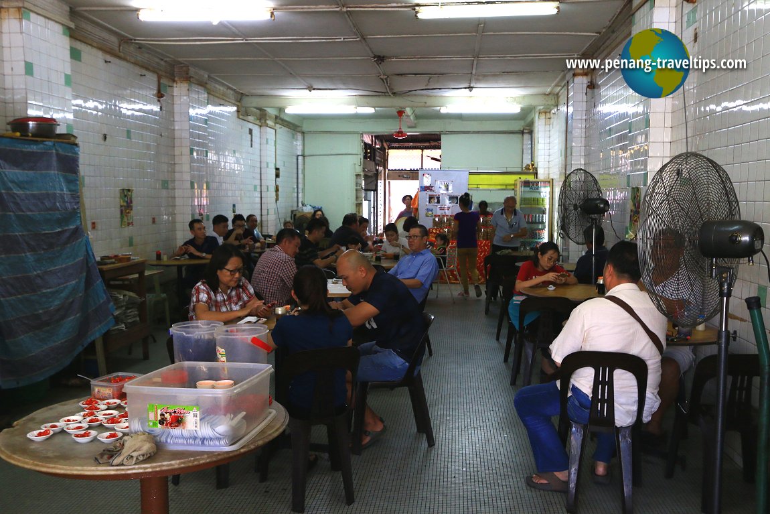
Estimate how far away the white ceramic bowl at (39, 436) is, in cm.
213.1
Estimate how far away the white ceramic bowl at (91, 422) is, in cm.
226.8
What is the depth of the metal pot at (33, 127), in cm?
480.9
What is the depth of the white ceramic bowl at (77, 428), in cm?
219.3
